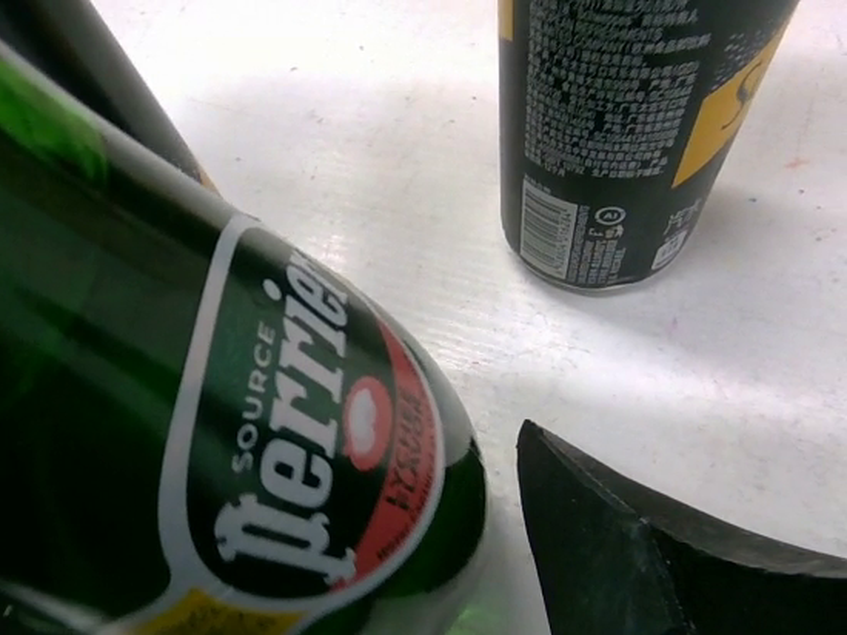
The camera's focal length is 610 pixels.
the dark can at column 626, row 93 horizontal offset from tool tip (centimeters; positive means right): +5
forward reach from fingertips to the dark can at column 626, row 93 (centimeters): 3
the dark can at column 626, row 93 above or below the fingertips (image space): above
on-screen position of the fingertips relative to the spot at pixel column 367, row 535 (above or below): above
